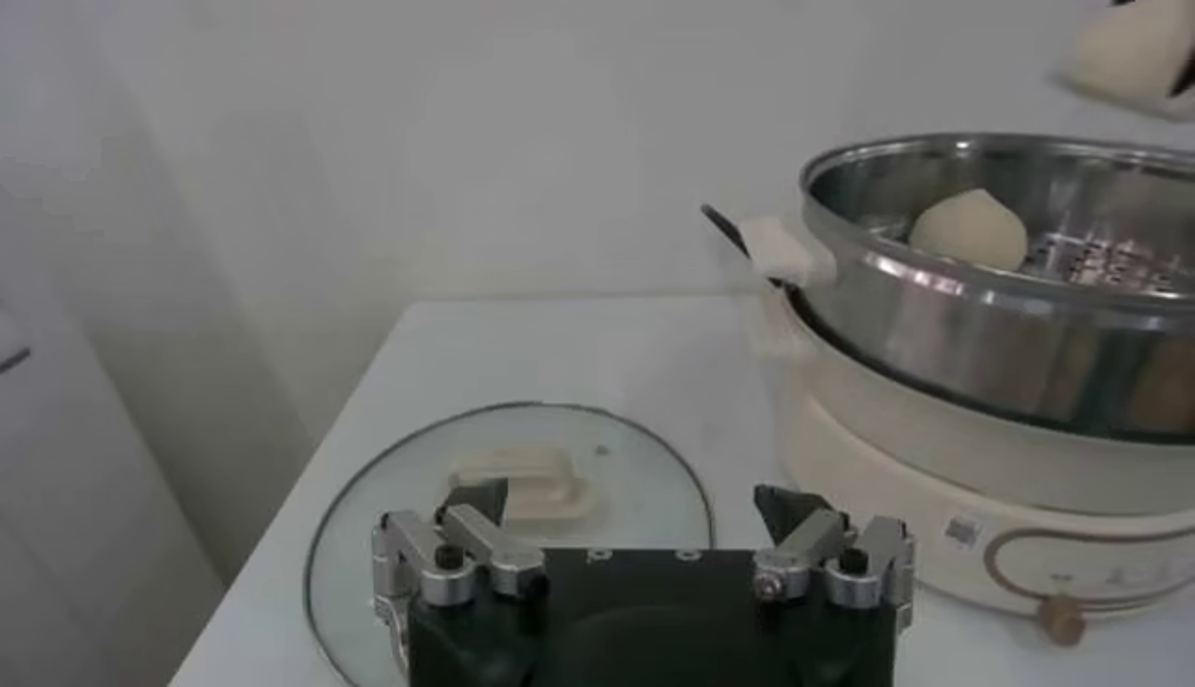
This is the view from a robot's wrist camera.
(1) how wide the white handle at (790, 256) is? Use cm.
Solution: roughly 4.2 centimetres
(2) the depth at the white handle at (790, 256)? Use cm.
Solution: roughly 37.7 centimetres
